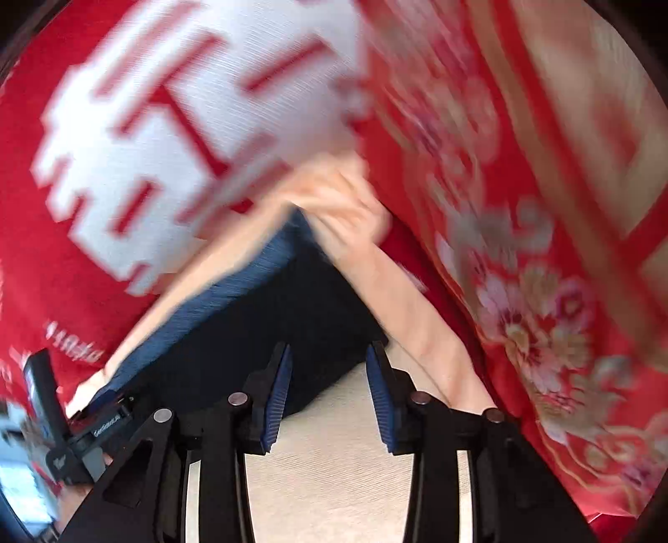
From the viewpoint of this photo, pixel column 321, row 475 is 15.5 cm away.
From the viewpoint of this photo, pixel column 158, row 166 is 15.7 cm away.
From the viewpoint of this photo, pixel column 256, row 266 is 23.6 cm away.
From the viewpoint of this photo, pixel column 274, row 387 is 8.4 cm away.
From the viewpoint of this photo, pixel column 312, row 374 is 18.6 cm away.
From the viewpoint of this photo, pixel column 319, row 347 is 18.9 cm away.
